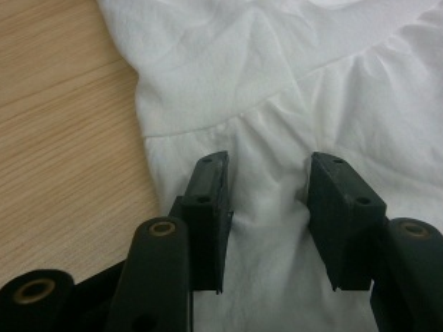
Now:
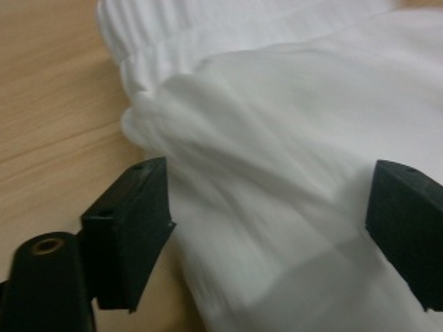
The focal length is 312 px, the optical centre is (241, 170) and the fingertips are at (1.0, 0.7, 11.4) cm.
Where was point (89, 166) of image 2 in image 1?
[78, 108]
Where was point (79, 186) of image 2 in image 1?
[69, 125]
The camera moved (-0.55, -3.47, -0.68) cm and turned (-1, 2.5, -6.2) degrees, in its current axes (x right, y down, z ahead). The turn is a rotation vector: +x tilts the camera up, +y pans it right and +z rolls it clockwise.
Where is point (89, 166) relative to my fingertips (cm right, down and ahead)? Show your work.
Match in image 1: (78, 108)
Lens distortion: small
Corrected for the turn = (78, 108) rotated by (1, -2.5, 6.2) degrees = (68, 82)
Parallax in y = 82 - 166 = -84 px
Pixels from centre = 82 - 170 = -88 px
Depth = (focal length * move down - pixels from centre * move ahead) / parallax = (312 * (-3.47) - (-88) * (-0.68)) / (-84) = (-1082.64 - 59.84) / (-84) = -1142.48 / (-84) = 13.6 cm
Right of the camera = (x - centre x) * depth / focal length = (89 - 241) * 13.6 / 312 = -6.6 cm
Down from the camera = (y - centre y) * depth / focal length = (166 - 170) * 13.6 / 312 = -0.2 cm
From the fingertips = (right, down, depth) - fingertips = (-6.6, -0.2, 13.6) - (1.0, 0.7, 11.4) = (-7.6, -0.9, 2.2) cm
Between the fingers? no
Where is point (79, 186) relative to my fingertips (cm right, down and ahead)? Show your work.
Match in image 1: (69, 125)
Lens distortion: small
Corrected for the turn = (69, 125) rotated by (1, -2.5, 6.2) degrees = (57, 99)
Parallax in y = 99 - 186 = -87 px
Pixels from centre = 99 - 170 = -71 px
Depth = (focal length * move down - pixels from centre * move ahead) / parallax = (312 * (-3.47) - (-71) * (-0.68)) / (-87) = (-1082.64 - 48.28) / (-87) = -1130.92 / (-87) = 13.0 cm
Right of the camera = (x - centre x) * depth / focal length = (79 - 241) * 13.0 / 312 = -6.8 cm
Down from the camera = (y - centre y) * depth / focal length = (186 - 170) * 13.0 / 312 = 0.7 cm
From the fingertips = (right, down, depth) - fingertips = (-6.8, 0.7, 13.0) - (1.0, 0.7, 11.4) = (-7.8, 0.0, 1.6) cm
Between the fingers? no
